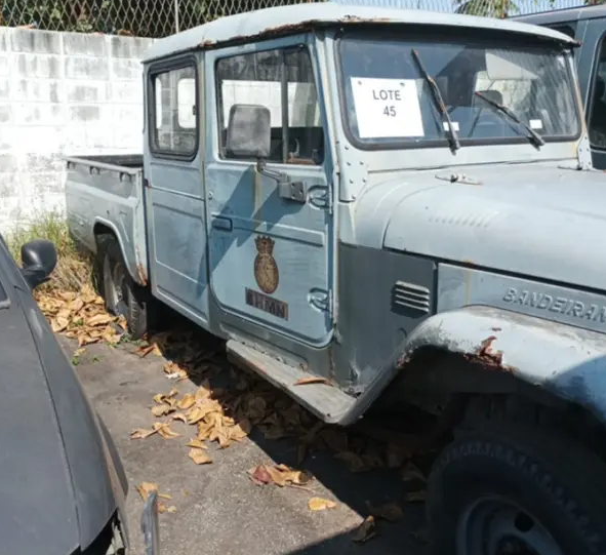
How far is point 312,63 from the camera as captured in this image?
125 inches

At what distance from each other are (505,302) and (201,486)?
1859mm

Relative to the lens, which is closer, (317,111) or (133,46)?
(317,111)

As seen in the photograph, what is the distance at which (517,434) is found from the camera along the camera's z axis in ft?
7.70

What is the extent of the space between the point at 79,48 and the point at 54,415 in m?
5.95

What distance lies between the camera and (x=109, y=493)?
2.04m

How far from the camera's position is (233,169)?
3.79 m

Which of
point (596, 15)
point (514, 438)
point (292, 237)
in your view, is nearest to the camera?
point (514, 438)

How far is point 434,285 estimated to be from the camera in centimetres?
278

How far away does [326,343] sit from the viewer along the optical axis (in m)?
3.37

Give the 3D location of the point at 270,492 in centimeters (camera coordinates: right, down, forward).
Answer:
(-16, 105, 351)

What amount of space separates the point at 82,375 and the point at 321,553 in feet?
8.27

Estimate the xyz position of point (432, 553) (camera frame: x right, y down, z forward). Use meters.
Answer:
(0.48, 1.03, 2.69)

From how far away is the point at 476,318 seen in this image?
247 centimetres

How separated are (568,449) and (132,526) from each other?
196 centimetres

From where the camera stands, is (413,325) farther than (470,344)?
Yes

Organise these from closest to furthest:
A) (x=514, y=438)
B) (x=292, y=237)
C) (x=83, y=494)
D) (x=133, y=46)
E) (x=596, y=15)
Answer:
1. (x=83, y=494)
2. (x=514, y=438)
3. (x=292, y=237)
4. (x=596, y=15)
5. (x=133, y=46)

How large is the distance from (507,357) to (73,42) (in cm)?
633

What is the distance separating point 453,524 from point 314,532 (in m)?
0.82

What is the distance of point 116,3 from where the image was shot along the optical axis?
334 inches

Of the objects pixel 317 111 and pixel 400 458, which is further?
pixel 400 458

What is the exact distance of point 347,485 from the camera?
11.7 feet

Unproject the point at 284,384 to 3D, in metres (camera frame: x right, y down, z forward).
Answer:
(-0.09, 0.51, 3.45)
